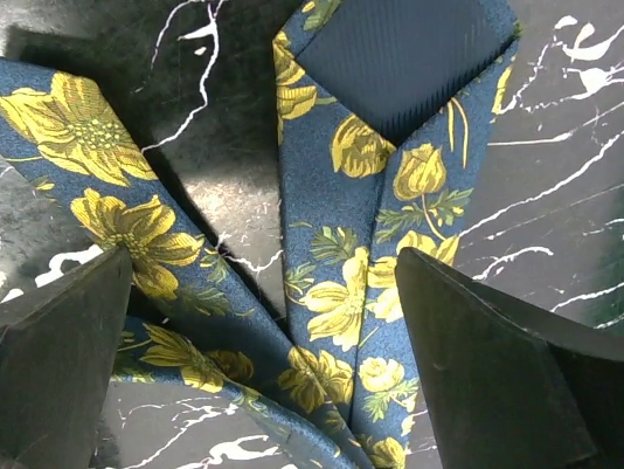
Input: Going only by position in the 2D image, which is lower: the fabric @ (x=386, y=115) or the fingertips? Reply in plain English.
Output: The fingertips are lower in the 2D image.
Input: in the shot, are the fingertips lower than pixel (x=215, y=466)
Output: No.
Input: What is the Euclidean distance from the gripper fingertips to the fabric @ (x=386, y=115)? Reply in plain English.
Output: Roughly 5.9 cm.
